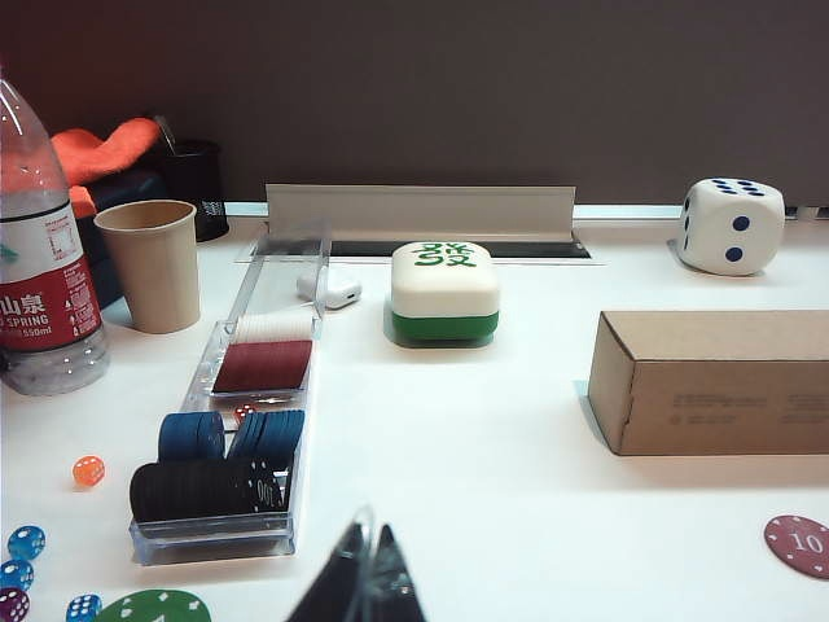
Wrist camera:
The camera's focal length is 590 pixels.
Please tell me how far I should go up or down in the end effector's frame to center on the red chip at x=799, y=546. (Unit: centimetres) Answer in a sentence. For the arm to point straight at the red chip at x=799, y=546, its up/down shift in the gripper's own frame is 16.8 cm down.
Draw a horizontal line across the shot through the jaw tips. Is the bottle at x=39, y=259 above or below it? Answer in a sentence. In the shot, the bottle at x=39, y=259 is above the jaw tips.
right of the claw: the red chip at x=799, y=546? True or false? true
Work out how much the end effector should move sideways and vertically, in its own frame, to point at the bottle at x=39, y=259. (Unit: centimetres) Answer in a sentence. In the gripper's frame, pointing the fingers straight at the bottle at x=39, y=259 calls for a shift of 23.5 cm left and 7.1 cm down.
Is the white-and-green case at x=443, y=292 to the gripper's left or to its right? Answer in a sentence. In this image, the white-and-green case at x=443, y=292 sits on the gripper's right.
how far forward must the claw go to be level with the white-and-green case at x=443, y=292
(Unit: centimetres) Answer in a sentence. The remaining forward travel before the fingers are even with the white-and-green case at x=443, y=292 is 33.4 cm.
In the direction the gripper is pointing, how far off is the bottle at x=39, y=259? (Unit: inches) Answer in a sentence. Along the tool axis, the bottle at x=39, y=259 sits beyond the tool tip by 10.7 in.
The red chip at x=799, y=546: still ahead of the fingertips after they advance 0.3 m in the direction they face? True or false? false
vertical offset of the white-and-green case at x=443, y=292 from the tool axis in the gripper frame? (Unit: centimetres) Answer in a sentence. The gripper's vertical error to the white-and-green case at x=443, y=292, expressed in its own frame, is 12.4 cm down.
